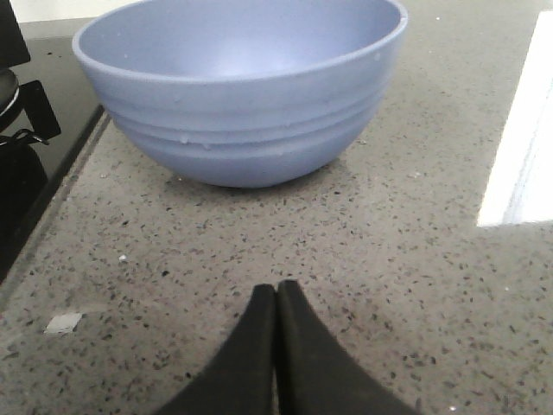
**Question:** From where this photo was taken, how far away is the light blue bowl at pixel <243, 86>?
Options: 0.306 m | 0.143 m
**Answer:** 0.143 m

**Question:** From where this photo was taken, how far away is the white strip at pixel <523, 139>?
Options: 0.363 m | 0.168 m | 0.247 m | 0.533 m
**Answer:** 0.247 m

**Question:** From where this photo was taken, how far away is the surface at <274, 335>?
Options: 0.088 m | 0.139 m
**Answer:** 0.088 m

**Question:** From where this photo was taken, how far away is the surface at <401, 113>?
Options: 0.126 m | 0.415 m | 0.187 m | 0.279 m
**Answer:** 0.279 m

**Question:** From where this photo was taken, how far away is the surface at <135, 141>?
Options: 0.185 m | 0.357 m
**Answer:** 0.185 m

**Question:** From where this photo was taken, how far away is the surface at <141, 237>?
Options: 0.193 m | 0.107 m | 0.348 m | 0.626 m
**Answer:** 0.193 m

